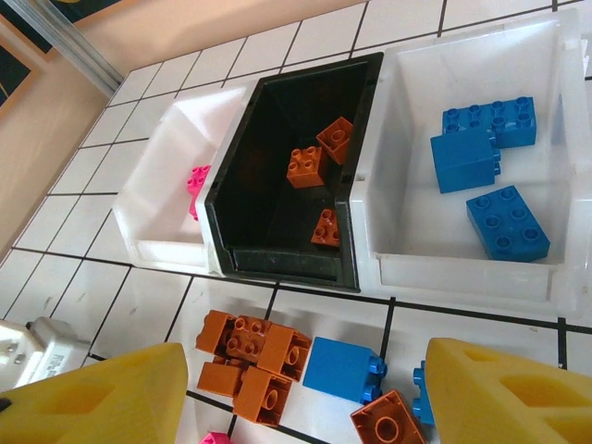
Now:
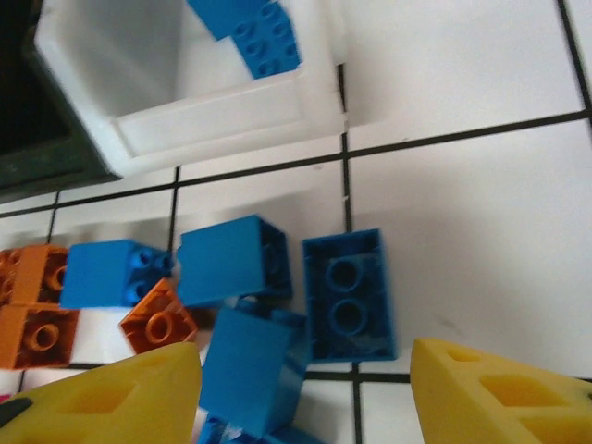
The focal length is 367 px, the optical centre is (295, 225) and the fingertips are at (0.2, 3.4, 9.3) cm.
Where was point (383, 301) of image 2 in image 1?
out of view
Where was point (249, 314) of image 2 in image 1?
out of view
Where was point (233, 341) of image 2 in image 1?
out of view
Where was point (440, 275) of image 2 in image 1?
out of view
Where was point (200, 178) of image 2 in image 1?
[416, 304]
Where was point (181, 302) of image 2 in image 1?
[415, 416]
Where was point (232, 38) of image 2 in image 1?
[466, 202]
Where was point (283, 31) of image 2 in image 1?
[523, 216]
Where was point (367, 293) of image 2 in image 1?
out of view
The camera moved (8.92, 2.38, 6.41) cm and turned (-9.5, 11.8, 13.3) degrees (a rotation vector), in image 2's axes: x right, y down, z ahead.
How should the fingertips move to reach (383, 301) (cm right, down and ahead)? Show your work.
Match in image 1: out of view, so can't triangulate
Depth by eye ≈ 13.3 cm
Right of the camera = (x - centre x) × depth / focal length = (383 - 295) × 13.3 / 367 = 3.2 cm
Down from the camera = (y - centre y) × depth / focal length = (301 - 225) × 13.3 / 367 = 2.8 cm
From the fingertips = (right, down, depth) - fingertips = (3.2, 2.8, 13.3) - (0.2, 3.4, 9.3) = (3.0, -0.6, 4.0) cm
Between the fingers? no
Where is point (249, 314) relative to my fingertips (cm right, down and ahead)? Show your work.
Match in image 1: out of view, so can't triangulate
Depth by eye ≈ 14.0 cm
Right of the camera = (x - centre x) × depth / focal length = (249 - 295) × 14.0 / 367 = -1.8 cm
Down from the camera = (y - centre y) × depth / focal length = (314 - 225) × 14.0 / 367 = 3.4 cm
From the fingertips = (right, down, depth) - fingertips = (-1.8, 3.4, 14.0) - (0.2, 3.4, 9.3) = (-2.0, 0.0, 4.7) cm
Between the fingers? no
